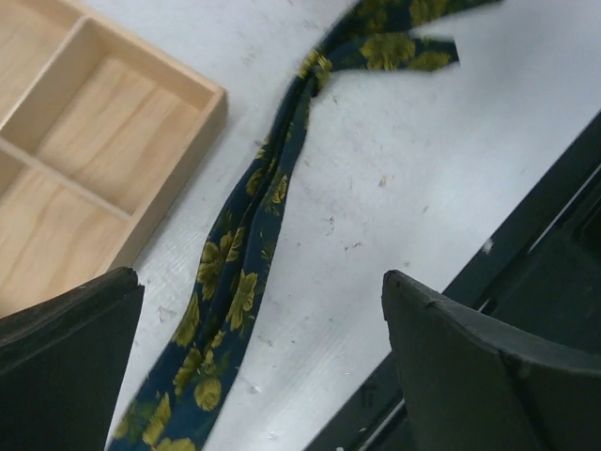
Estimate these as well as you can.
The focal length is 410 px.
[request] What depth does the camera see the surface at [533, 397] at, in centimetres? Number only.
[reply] 6.3
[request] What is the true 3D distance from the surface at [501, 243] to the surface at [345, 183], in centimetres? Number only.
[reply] 14.4
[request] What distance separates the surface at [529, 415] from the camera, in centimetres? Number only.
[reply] 6.4
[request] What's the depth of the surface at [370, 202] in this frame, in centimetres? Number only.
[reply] 34.2
